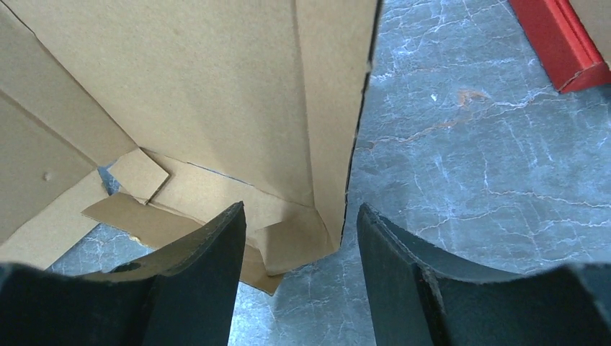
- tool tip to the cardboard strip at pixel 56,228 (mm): 161
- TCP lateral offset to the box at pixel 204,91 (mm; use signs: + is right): -39
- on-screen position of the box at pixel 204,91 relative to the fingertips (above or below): above
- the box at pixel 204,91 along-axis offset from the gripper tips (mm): 24
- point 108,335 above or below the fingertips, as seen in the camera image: below
